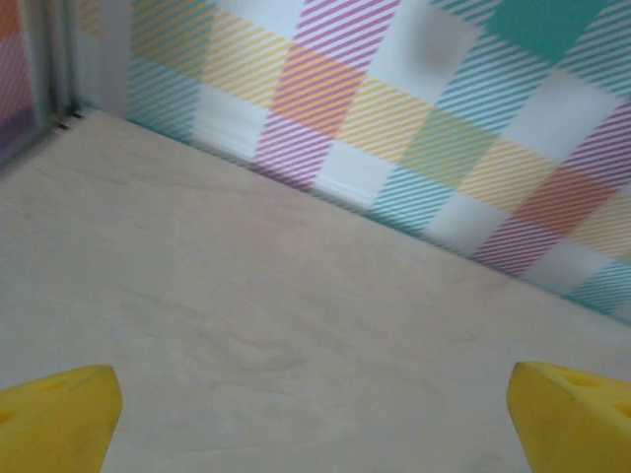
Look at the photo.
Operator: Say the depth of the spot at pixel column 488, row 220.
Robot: 53.3 centimetres.
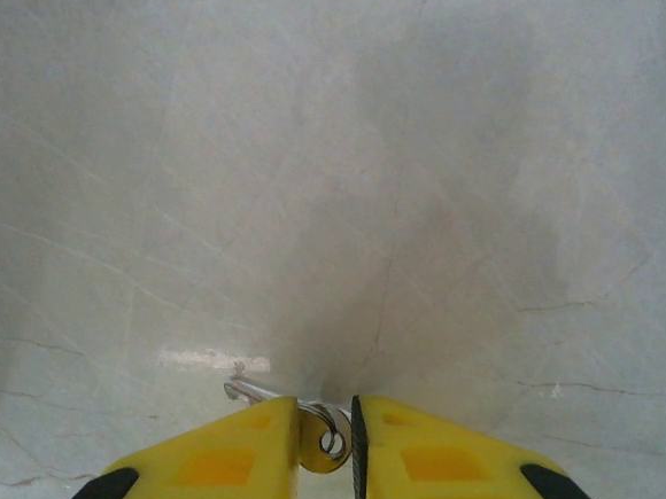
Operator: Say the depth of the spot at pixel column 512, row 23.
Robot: 6.9 centimetres.
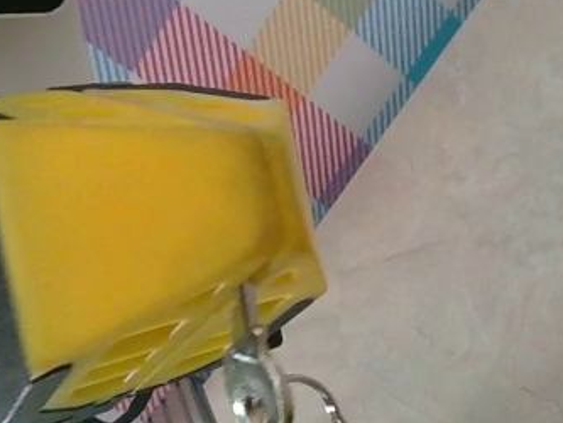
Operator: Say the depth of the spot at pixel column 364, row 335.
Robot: 57.5 centimetres.
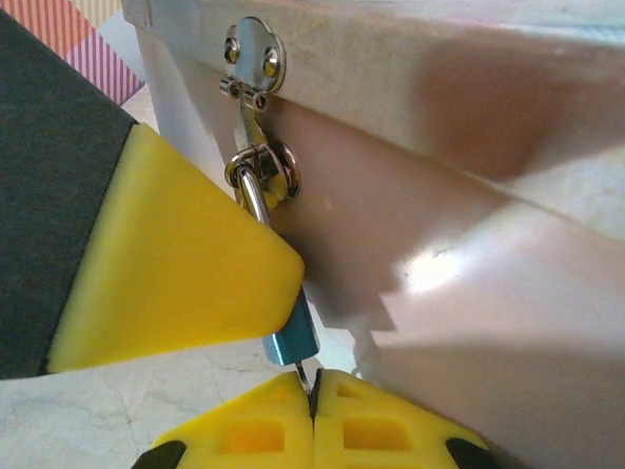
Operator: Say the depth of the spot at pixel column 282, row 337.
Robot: 8.1 centimetres.
